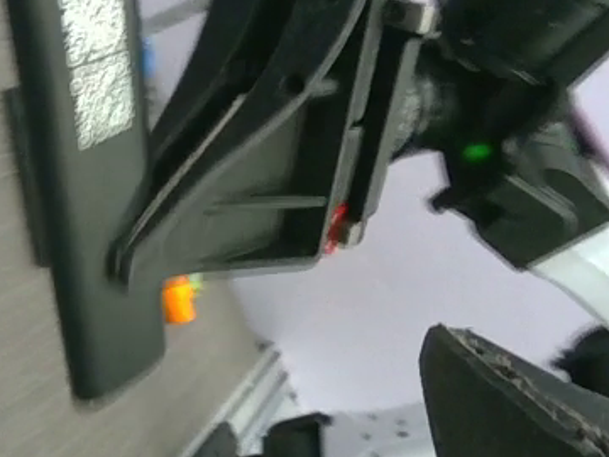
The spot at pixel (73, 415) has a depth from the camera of 53.6 centimeters.
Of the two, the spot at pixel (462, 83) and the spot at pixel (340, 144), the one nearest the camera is the spot at pixel (340, 144).
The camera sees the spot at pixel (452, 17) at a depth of 30.4 centimeters.
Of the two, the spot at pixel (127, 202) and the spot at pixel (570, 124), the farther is the spot at pixel (570, 124).
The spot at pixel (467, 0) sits 30.0 centimeters from the camera.
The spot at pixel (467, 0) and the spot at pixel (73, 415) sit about 40.9 centimeters from each other.
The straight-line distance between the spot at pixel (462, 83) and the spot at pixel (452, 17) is 3.2 centimeters.
